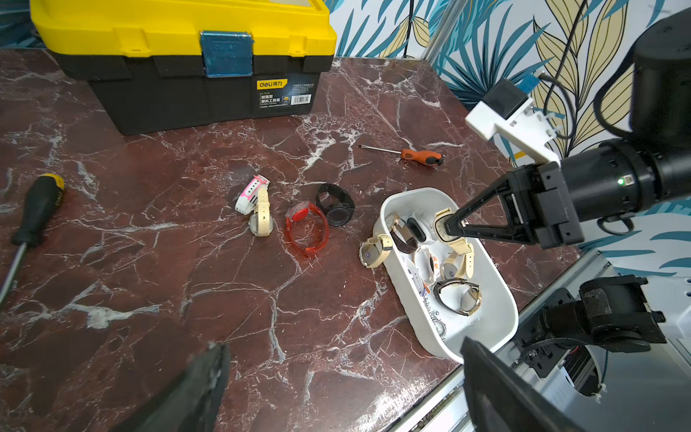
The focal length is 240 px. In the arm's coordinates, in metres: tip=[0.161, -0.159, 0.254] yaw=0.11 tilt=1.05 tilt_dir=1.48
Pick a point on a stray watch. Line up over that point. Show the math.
Stray watch: pixel (374, 249)
Where the gripper would land: (279, 365)
Gap right in the picture ≈ 0.122 m
Gap up in the picture ≈ 0.146 m
Picture right, in the arm's axes = (cos(yaw), sin(yaw)) = (cos(0.11), sin(0.11)) = (0.994, 0.110)
Picture up, in the arm's axes = (-sin(yaw), cos(yaw)) = (-0.110, 0.994)
Move = gap right * picture right + gap up * picture up = 0.122 * (0.994, 0.110) + 0.146 * (-0.110, 0.994) = (0.105, 0.159) m
Goal = tip + move = (0.161, -0.159) + (0.105, 0.159) = (0.266, 0.000) m
Length of the move = sqrt(0.105^2 + 0.159^2) = 0.191 m
Lined up already (within 0.02 m)? 0.191 >= 0.02, so no
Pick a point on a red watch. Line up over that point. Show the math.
Red watch: pixel (307, 227)
Where the gripper would land: (279, 365)
Gap right in the picture ≈ 0.020 m
Gap up in the picture ≈ 0.183 m
Picture right, in the arm's axes = (cos(yaw), sin(yaw)) = (cos(0.11), sin(0.11)) = (0.994, 0.110)
Picture up, in the arm's axes = (-sin(yaw), cos(yaw)) = (-0.110, 0.994)
Move = gap right * picture right + gap up * picture up = 0.020 * (0.994, 0.110) + 0.183 * (-0.110, 0.994) = (0.000, 0.184) m
Goal = tip + move = (0.161, -0.159) + (0.000, 0.184) = (0.161, 0.025) m
Length of the move = sqrt(0.000^2 + 0.184^2) = 0.184 m
Lined up already (within 0.02 m)? 0.184 >= 0.02, so no
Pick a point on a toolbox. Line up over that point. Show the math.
Toolbox: pixel (187, 57)
Where the gripper would land: (279, 365)
Gap right in the picture ≈ -0.174 m
Gap up in the picture ≈ 0.322 m
Picture right, in the arm's axes = (cos(yaw), sin(yaw)) = (cos(0.11), sin(0.11)) = (0.994, 0.110)
Picture up, in the arm's axes = (-sin(yaw), cos(yaw)) = (-0.110, 0.994)
Move = gap right * picture right + gap up * picture up = -0.174 * (0.994, 0.110) + 0.322 * (-0.110, 0.994) = (-0.208, 0.301) m
Goal = tip + move = (0.161, -0.159) + (-0.208, 0.301) = (-0.047, 0.142) m
Length of the move = sqrt((-0.208)^2 + 0.301^2) = 0.366 m
Lined up already (within 0.02 m)? 0.366 >= 0.02, so no
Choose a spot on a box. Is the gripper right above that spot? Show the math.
Box: pixel (414, 193)
Where the gripper would land: (279, 365)
Gap right in the picture ≈ 0.190 m
Gap up in the picture ≈ 0.242 m
Picture right, in the arm's axes = (cos(yaw), sin(yaw)) = (cos(0.11), sin(0.11)) = (0.994, 0.110)
Picture up, in the arm's axes = (-sin(yaw), cos(yaw)) = (-0.110, 0.994)
Move = gap right * picture right + gap up * picture up = 0.190 * (0.994, 0.110) + 0.242 * (-0.110, 0.994) = (0.162, 0.261) m
Goal = tip + move = (0.161, -0.159) + (0.162, 0.261) = (0.323, 0.102) m
Length of the move = sqrt(0.162^2 + 0.261^2) = 0.307 m
Lined up (within 0.02 m)? 0.307 >= 0.02, so no
